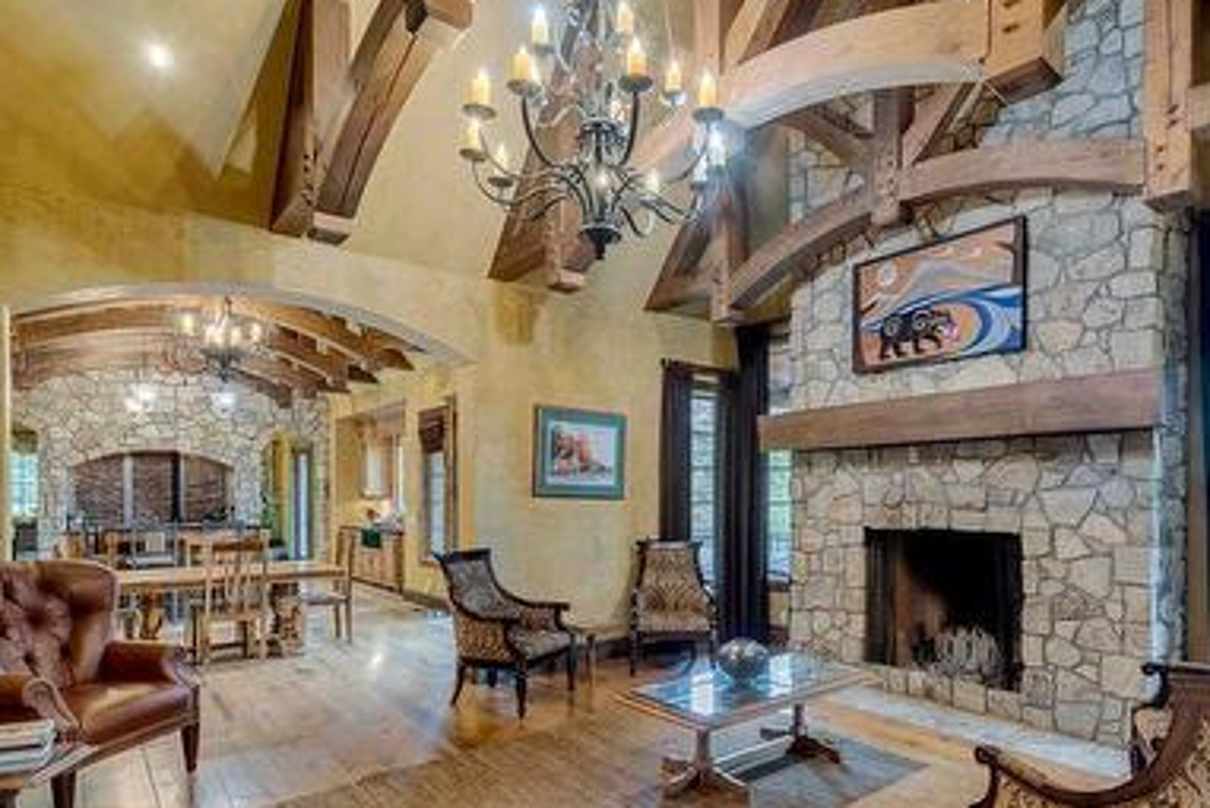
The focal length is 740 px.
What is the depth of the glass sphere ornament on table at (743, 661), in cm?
343.9
